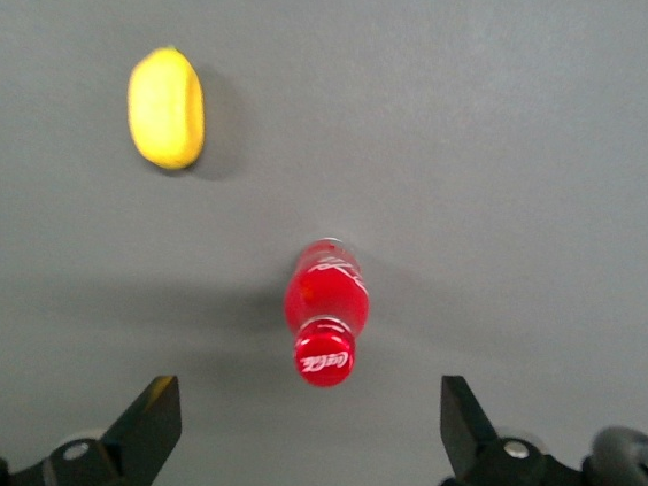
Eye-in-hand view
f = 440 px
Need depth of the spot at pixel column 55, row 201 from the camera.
The depth is 35.9 centimeters.

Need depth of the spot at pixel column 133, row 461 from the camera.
The depth is 11.4 centimeters.

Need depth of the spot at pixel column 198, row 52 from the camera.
The depth is 34.2 centimeters.

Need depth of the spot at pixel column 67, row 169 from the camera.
The depth is 35.5 centimeters.

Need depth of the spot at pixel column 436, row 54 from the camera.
The depth is 34.5 centimeters.

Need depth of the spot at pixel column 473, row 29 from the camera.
The depth is 34.2 centimeters.

